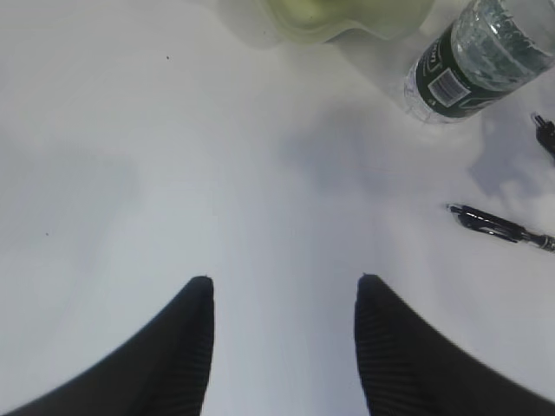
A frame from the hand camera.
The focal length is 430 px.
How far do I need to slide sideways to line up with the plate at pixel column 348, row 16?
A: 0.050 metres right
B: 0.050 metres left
A
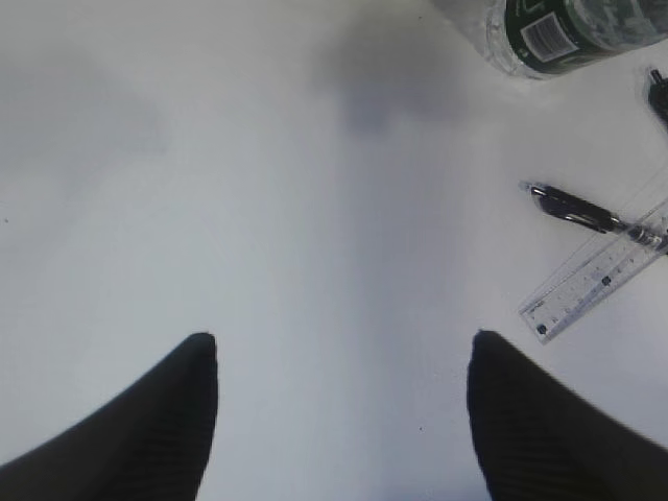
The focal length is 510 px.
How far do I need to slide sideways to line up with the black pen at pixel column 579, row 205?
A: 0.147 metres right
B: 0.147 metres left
A
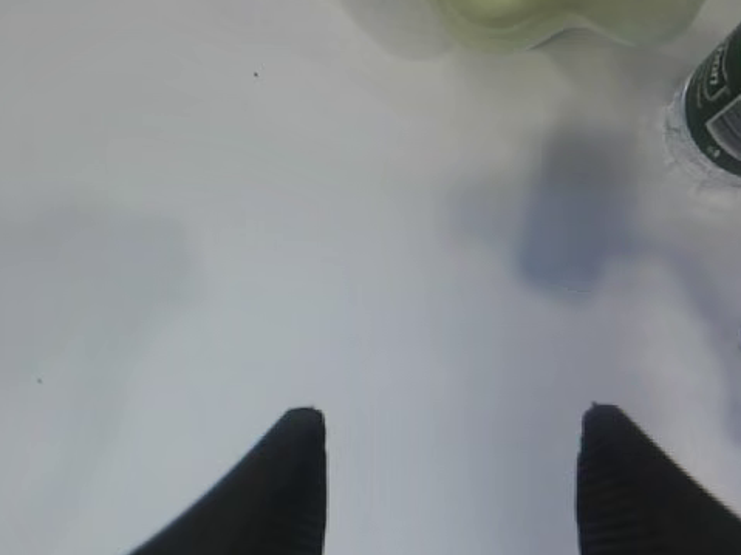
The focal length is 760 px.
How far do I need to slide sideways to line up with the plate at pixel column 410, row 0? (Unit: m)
0.018 metres left
